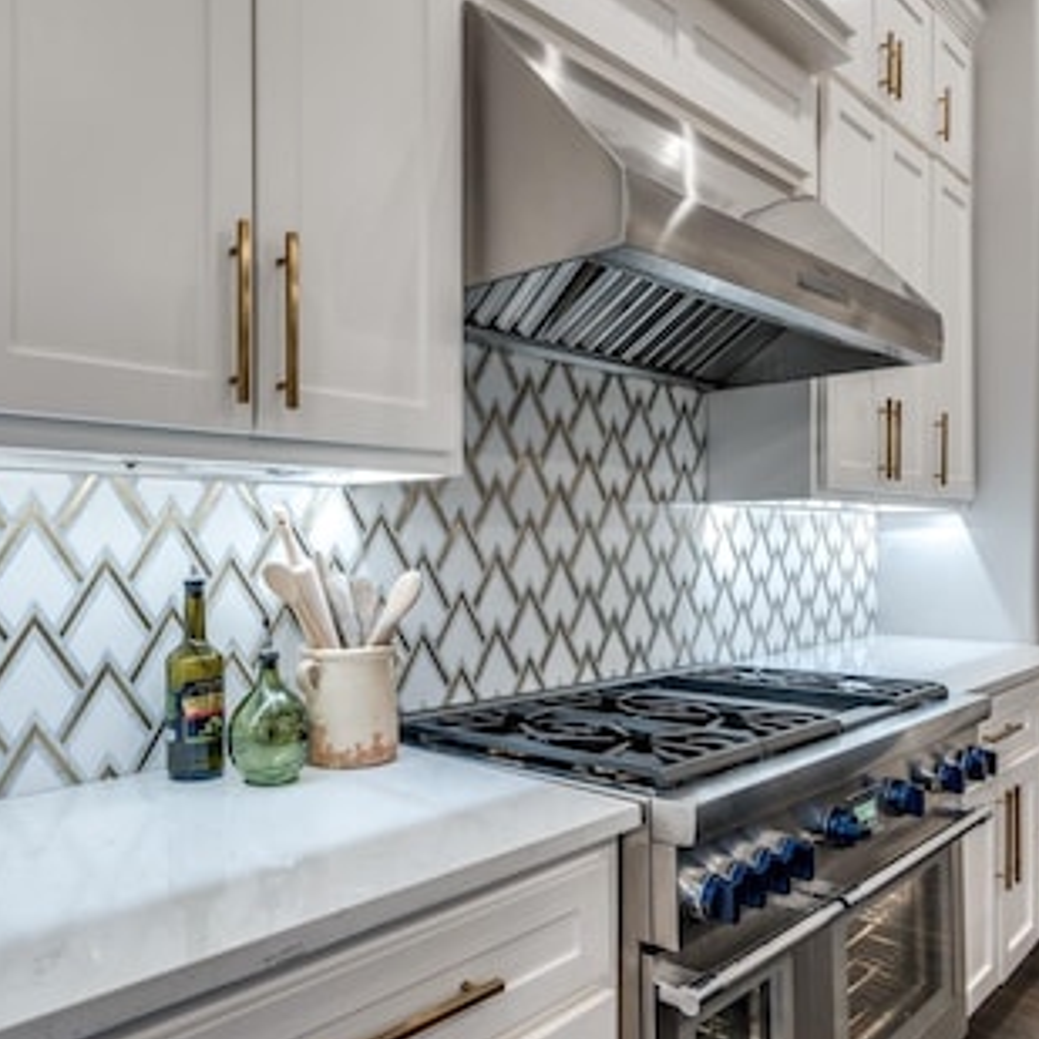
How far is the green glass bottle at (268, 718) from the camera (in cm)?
140.5
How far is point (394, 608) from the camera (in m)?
1.553
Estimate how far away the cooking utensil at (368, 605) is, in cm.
157.6
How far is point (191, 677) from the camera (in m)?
1.435
